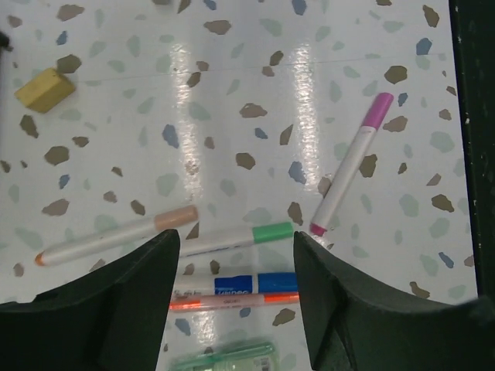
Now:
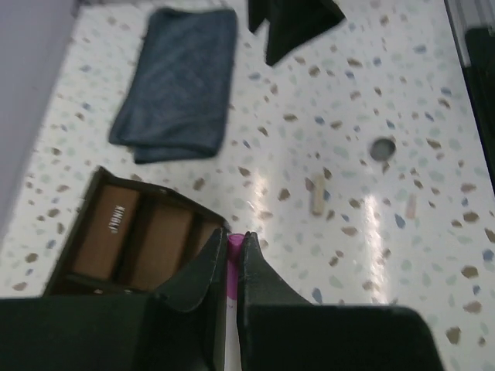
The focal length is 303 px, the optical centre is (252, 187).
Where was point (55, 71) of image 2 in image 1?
out of view
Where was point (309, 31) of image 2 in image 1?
out of view
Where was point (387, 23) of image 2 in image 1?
out of view
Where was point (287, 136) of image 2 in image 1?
out of view
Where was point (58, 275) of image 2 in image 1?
out of view
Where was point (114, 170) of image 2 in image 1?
out of view
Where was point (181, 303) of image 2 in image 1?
on the gripper
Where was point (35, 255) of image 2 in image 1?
out of view
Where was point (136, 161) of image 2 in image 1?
out of view
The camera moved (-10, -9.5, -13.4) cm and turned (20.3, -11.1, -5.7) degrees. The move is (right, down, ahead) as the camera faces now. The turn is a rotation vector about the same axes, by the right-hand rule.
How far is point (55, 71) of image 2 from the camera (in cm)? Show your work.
Same point in image 1: out of view, so can't triangulate
Estimated depth ≈ 58.5 cm
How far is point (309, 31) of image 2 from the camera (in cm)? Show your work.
Same point in image 1: out of view, so can't triangulate
Estimated depth ≈ 25.8 cm
